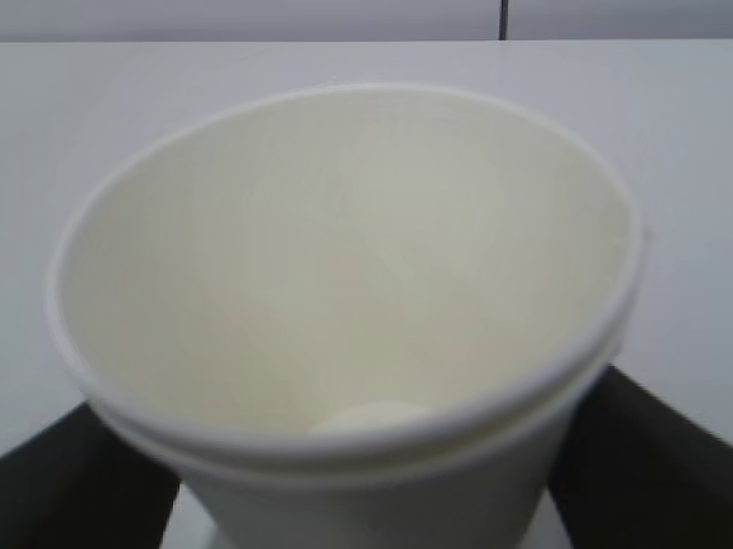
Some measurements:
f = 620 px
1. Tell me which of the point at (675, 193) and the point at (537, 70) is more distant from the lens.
The point at (537, 70) is the farther one.
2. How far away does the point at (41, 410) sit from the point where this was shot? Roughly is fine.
Close to 0.18 m.
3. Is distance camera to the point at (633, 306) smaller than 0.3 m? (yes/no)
yes
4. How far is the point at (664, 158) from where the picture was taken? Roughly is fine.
It's 0.24 m away.
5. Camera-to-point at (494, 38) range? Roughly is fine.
Maybe 0.34 m.
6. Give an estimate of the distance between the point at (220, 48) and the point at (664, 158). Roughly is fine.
Approximately 0.25 m.
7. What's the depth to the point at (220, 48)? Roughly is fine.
Roughly 0.36 m.
